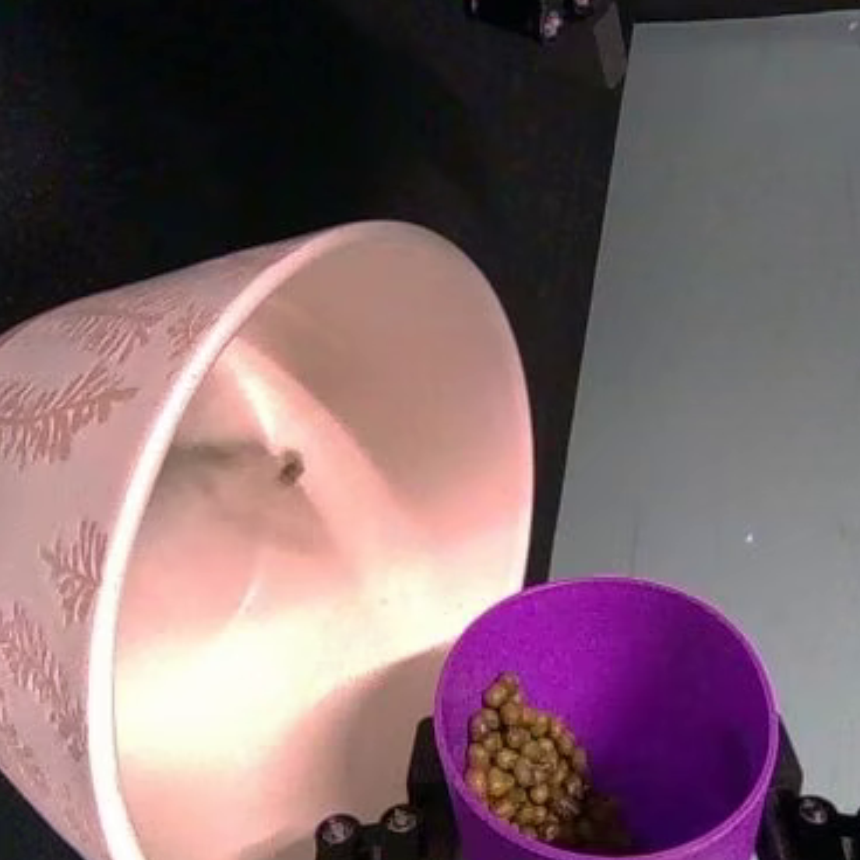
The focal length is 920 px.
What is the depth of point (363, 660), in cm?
22.9
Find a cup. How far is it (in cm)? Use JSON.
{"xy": [206, 512], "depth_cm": 21.8}
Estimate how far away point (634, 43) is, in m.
0.785
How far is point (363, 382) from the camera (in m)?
0.226
